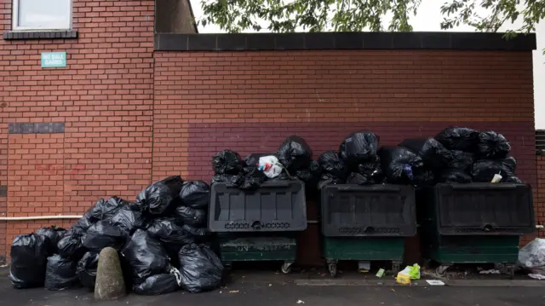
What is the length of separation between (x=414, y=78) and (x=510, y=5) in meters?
1.57

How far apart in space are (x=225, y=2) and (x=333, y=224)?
400 centimetres

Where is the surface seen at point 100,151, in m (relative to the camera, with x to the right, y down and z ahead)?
(-2.52, -0.03, 5.69)

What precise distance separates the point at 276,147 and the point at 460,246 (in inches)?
106

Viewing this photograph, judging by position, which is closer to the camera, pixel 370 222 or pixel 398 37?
pixel 370 222

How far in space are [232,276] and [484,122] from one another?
4.22m

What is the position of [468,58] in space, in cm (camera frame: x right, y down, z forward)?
(294, -141, 579)

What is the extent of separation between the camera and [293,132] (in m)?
5.66

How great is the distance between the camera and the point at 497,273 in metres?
4.83

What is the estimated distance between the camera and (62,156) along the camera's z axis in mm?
5703

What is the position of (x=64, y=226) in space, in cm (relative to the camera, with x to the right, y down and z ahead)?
(-304, 107, 564)

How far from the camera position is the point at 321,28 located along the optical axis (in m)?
8.34

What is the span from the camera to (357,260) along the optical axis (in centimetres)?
470

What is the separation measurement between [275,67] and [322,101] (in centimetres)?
85

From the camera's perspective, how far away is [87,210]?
18.5ft

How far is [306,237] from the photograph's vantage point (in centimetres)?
541

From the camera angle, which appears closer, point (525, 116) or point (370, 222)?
point (370, 222)

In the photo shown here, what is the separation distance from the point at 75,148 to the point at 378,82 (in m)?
4.58

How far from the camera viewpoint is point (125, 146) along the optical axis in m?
5.69

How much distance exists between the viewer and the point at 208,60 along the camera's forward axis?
5.77 metres

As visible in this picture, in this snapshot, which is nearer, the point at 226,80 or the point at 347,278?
the point at 347,278
